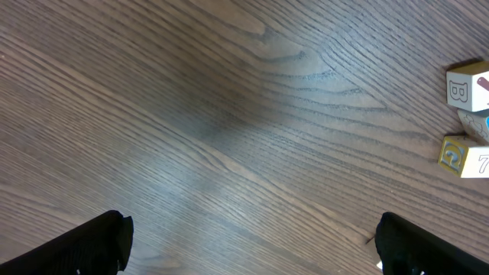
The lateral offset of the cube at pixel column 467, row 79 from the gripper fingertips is 174 mm right.
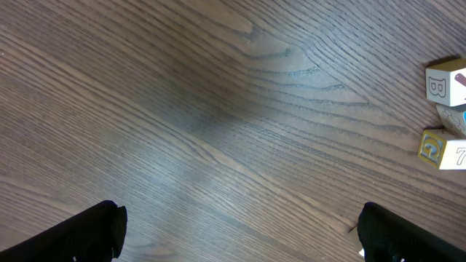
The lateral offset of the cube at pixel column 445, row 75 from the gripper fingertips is 175 mm right.
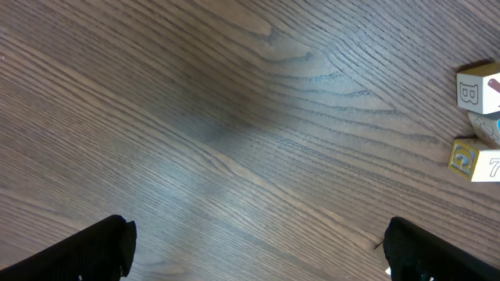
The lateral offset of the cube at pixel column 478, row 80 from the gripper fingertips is 175 mm right.
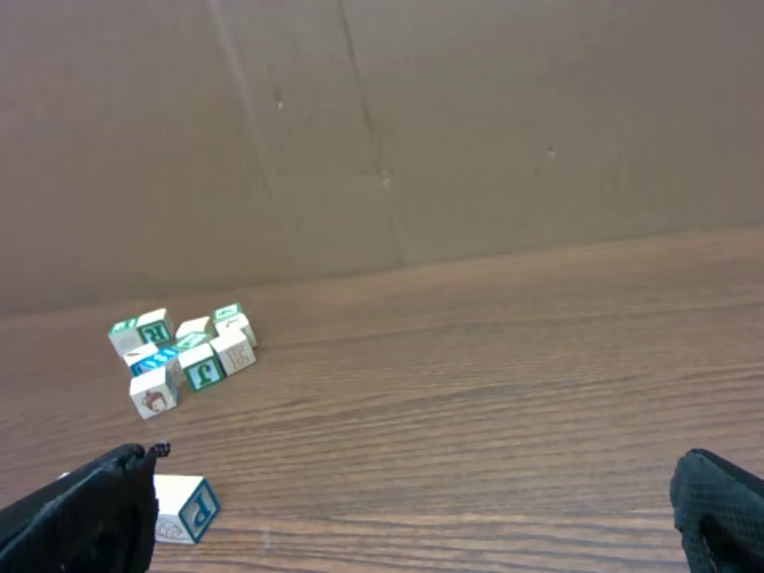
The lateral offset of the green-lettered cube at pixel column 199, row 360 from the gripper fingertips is 214 mm left.
